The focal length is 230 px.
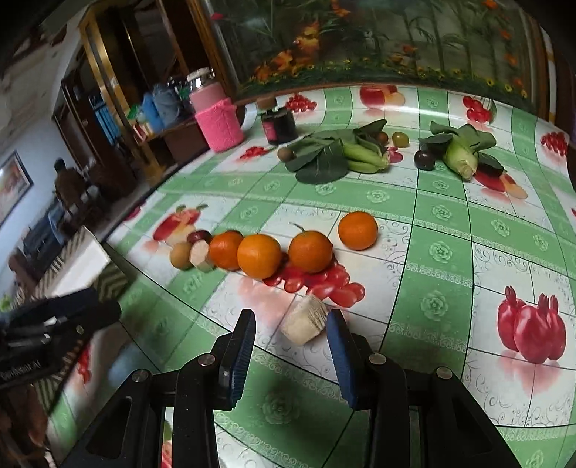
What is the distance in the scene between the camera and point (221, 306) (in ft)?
0.554

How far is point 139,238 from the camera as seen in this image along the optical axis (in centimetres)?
29.2

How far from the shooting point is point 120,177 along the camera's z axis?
287.6 centimetres

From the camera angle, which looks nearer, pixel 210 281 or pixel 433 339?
pixel 433 339

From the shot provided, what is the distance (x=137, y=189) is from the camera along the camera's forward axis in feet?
9.962

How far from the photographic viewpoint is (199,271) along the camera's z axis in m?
0.204

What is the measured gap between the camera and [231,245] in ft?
0.583

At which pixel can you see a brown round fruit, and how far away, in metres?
[180, 255], 0.200 metres

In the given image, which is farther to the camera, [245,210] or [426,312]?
[245,210]

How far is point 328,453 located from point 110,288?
0.254 m

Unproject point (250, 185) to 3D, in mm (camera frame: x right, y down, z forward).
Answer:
(-50, -66, 300)

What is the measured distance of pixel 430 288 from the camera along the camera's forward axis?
135 mm

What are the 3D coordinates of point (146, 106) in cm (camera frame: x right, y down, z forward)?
(-105.5, -100.4, 129.2)

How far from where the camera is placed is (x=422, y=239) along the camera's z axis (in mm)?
167

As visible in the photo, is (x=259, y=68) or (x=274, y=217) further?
(x=259, y=68)

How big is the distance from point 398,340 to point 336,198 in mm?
153

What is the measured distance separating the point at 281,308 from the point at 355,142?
0.739 feet

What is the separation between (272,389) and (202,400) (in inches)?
3.06
